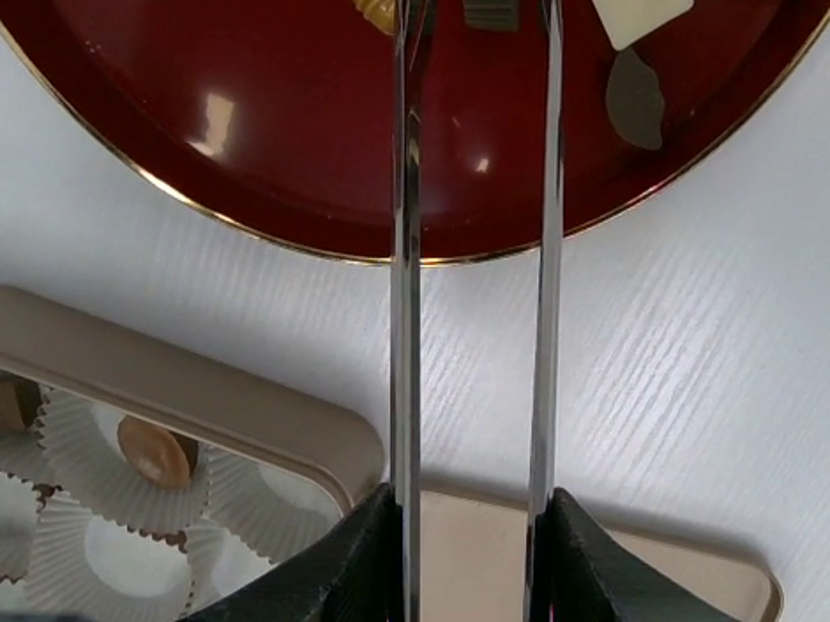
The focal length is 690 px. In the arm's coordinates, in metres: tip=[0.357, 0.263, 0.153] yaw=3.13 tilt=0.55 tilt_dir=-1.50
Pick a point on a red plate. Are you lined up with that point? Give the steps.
Red plate: at (246, 99)
Going straight down, the gripper lands at: (493, 350)
Gap right in the image ≈ -0.088 m
Gap up in the image ≈ 0.091 m
Image right, in the arm's axes = (cos(yaw), sin(yaw)) = (cos(3.13), sin(3.13)) = (-1.000, 0.012)
Image up, in the arm's axes = (-sin(yaw), cos(yaw)) = (-0.012, -1.000)
Move = gap right × image right + gap up × image up = -0.088 × (-1.000, 0.012) + 0.091 × (-0.012, -1.000) = (0.087, -0.092) m
Target = tip + move = (0.357, 0.263) + (0.087, -0.092) = (0.444, 0.171) m
Distance to move = √(0.087² + (-0.092)²) = 0.127 m
Lined up (within 0.02 m)? 0.127 ≥ 0.02, so no
